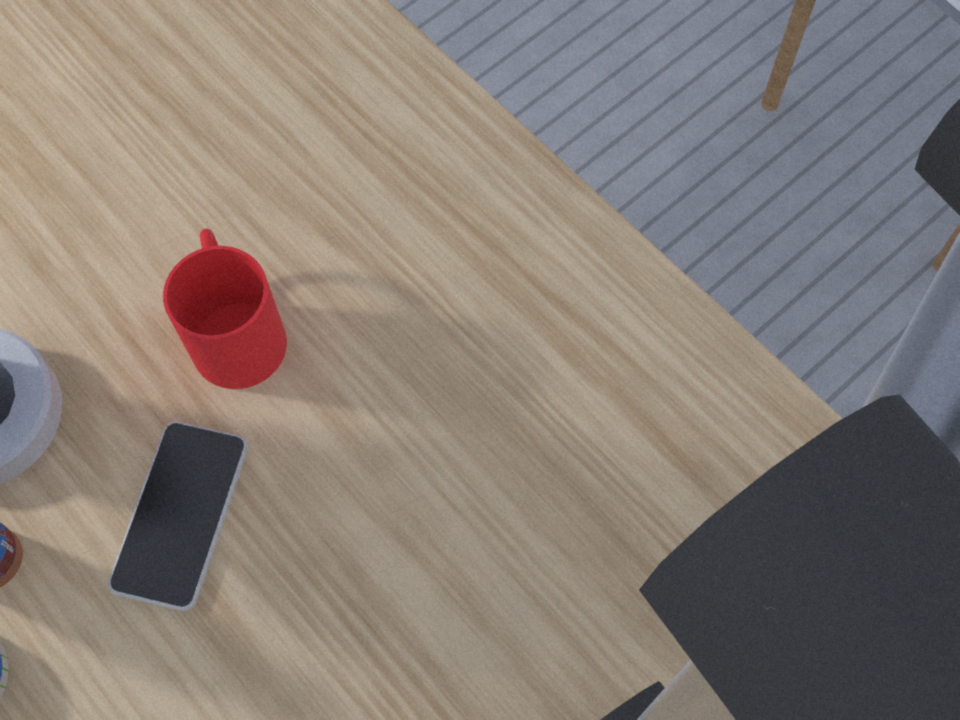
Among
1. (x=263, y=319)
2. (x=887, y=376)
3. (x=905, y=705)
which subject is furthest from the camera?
(x=263, y=319)

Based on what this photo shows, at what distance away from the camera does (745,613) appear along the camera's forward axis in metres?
0.345

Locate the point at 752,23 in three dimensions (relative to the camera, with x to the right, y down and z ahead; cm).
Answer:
(45.9, -56.6, 208.7)

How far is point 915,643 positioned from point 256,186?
2.780 ft

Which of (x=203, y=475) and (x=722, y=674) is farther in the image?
(x=203, y=475)

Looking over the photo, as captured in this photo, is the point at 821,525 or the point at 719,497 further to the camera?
the point at 719,497

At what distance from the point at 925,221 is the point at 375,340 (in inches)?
47.80

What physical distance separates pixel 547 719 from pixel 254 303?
1.337ft

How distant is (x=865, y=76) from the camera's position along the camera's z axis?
2.041 metres

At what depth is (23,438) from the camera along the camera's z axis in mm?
949

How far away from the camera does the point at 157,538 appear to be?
0.944m

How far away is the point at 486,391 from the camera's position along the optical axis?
1.000 metres

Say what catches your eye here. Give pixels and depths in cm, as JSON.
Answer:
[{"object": "mug", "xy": [222, 306], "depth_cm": 102.7}]

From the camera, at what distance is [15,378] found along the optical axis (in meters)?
0.970

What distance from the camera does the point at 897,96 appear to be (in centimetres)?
202.5

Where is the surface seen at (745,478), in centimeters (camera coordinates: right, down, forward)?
(20.7, 9.3, 96.9)

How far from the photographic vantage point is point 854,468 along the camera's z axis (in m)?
0.343

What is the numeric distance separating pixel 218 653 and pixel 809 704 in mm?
657
